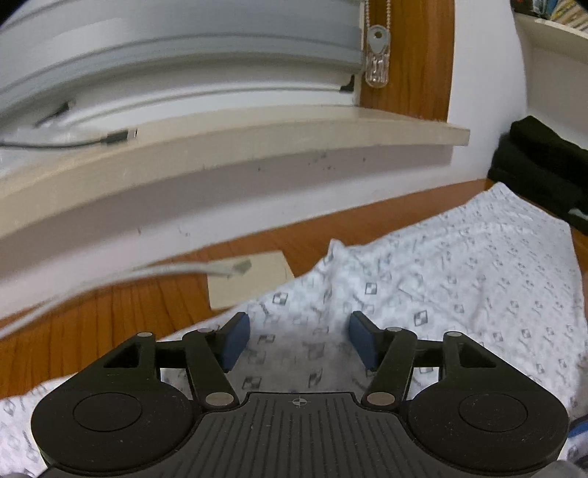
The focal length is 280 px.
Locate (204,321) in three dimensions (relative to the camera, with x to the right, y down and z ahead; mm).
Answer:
(-61, 44, 163)

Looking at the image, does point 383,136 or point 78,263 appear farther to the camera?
point 383,136

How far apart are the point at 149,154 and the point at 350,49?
0.301 meters

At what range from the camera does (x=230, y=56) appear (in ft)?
0.762

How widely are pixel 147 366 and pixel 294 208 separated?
23.3 cm

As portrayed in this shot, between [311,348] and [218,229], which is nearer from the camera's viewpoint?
[311,348]

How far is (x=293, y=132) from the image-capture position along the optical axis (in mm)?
196

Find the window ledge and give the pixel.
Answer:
[257, 143]

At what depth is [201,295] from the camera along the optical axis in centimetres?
19.6

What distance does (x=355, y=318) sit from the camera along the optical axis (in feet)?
0.451

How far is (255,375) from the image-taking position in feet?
0.453

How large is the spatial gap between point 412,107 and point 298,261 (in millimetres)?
255

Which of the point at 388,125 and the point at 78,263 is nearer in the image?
the point at 78,263

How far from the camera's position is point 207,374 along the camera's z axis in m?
0.070

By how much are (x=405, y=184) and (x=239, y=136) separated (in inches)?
10.64

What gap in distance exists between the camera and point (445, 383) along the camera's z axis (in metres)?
0.063

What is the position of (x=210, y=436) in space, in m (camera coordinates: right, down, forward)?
(-0.019, 0.039, 0.046)

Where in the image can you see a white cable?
(154, 274)

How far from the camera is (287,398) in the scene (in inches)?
2.40
